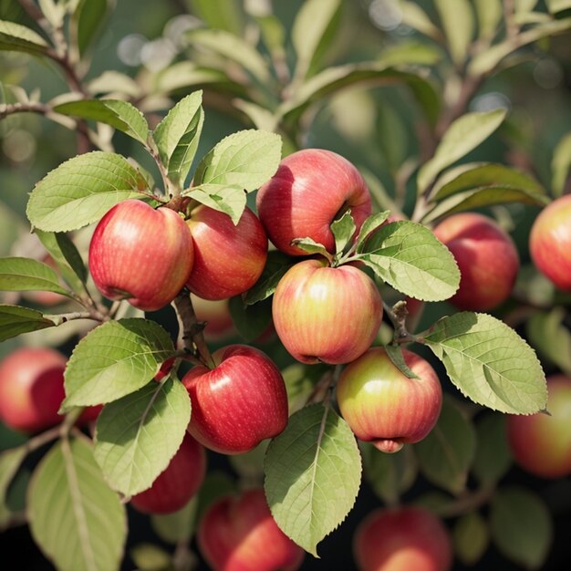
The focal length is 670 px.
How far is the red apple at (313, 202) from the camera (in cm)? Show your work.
Opposite edges: (256, 202), (371, 202)
Actual size ≈ 10.2 cm
Size in the image = 371 - 256 = 115 px
Distance from the camera = focal length × actual size / size in the image = 670 × 10.2 / 115 = 59.4 cm
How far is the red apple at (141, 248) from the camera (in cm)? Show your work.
Opposite edges: (141, 200), (141, 310)
Actual size ≈ 8.4 cm
Size in the image = 310 - 200 = 110 px
Distance from the camera = focal length × actual size / size in the image = 670 × 8.4 / 110 = 51.2 cm
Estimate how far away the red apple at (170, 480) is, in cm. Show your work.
Opposite edges: (200, 443), (141, 512)
Actual size ≈ 9.5 cm
Size in the image = √((200 - 141)² + (512 - 443)²) = 91 px
Distance from the camera = focal length × actual size / size in the image = 670 × 9.5 / 91 = 69.9 cm
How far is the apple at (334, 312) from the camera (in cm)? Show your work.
Opposite edges: (272, 312), (382, 312)
Actual size ≈ 9.0 cm
Size in the image = 382 - 272 = 110 px
Distance from the camera = focal length × actual size / size in the image = 670 × 9.0 / 110 = 54.8 cm
